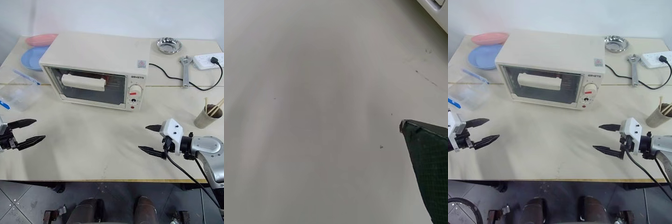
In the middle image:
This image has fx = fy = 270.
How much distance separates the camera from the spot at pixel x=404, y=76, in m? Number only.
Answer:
0.173
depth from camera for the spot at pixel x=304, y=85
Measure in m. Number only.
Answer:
0.159
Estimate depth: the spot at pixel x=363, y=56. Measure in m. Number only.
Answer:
0.177
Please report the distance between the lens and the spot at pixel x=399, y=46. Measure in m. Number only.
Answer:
0.186
